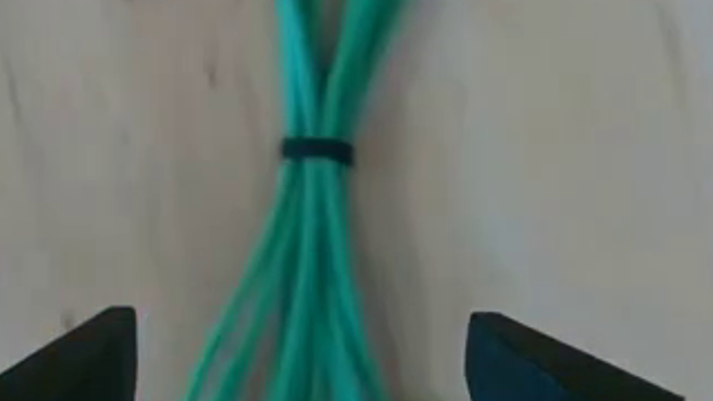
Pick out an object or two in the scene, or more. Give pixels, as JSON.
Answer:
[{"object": "coiled green USB cable", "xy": [301, 326]}]

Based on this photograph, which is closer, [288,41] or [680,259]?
[288,41]

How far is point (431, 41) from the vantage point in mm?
166

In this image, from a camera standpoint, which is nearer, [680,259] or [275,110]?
[275,110]

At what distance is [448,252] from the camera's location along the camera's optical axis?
6.52 inches

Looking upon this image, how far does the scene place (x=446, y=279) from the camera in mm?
165

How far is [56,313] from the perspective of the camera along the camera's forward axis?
0.15 m

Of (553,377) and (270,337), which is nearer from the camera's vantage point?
(553,377)

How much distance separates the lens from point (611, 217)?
0.17 m

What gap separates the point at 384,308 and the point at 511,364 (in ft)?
0.23

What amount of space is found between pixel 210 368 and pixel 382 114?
0.07 metres

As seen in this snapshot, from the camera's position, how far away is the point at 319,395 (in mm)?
153

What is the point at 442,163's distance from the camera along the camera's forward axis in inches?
6.54

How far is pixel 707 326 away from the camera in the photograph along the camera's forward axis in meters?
0.18

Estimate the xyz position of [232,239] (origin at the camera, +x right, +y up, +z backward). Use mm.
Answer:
(-27, -8, -155)

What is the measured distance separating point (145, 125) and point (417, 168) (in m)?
0.06

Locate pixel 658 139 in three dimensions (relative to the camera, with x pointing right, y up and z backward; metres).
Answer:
(0.068, 0.014, -0.178)
